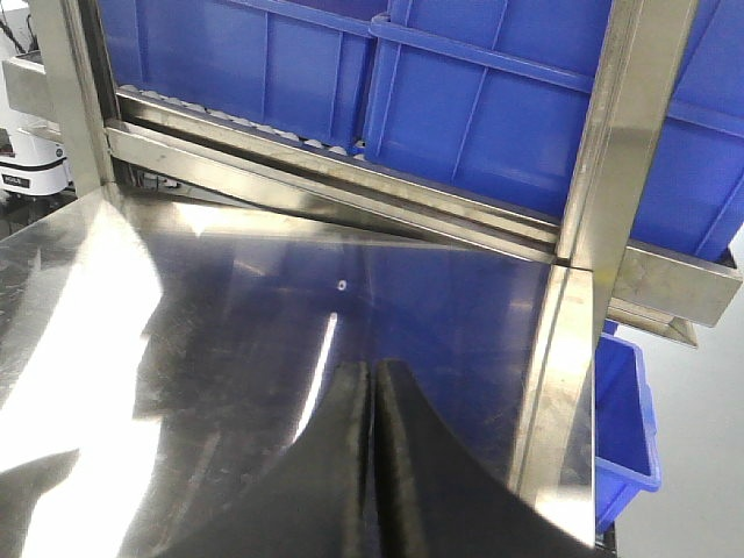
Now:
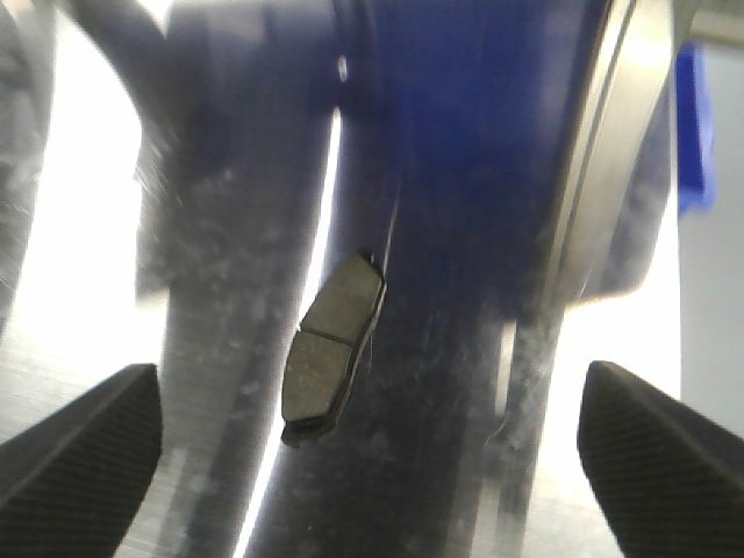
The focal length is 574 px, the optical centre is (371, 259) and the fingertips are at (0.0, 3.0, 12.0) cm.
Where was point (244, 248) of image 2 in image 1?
[247, 399]
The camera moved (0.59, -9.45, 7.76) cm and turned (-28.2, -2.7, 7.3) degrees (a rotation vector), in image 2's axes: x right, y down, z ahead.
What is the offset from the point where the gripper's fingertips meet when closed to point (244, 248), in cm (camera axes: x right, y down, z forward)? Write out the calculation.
Match in image 1: (247, 399)
Lens distortion: small
Without the rotation = (247, 399) rotated by (28.2, 2.7, -7.3) degrees = (276, 124)
Shift in y = 124 − 248 = -124 px
Pixels from centre = 124 − 259 = -135 px
Depth = (focal length × move down − pixels from centre × move ahead) / shift = (574 × (-9.45) − (-135) × 7.76) / (-124) = (-5424.3 − (-1047.6)) / (-124) = -4376.7 / (-124) = 35.3 cm
Right of the camera = (x − centre x) × depth / focal length = (244 − 371) × 35.3 / 574 = -7.8 cm
Down from the camera = (y − centre y) × depth / focal length = (248 − 259) × 35.3 / 574 = -0.7 cm
Offset = (right, down, depth) − fingertips = (-7.8, -0.7, 35.3) − (0.0, 3.0, 12.0) = (-7.8, -3.7, 23.3) cm
Would the fingertips close on that exact spot? no
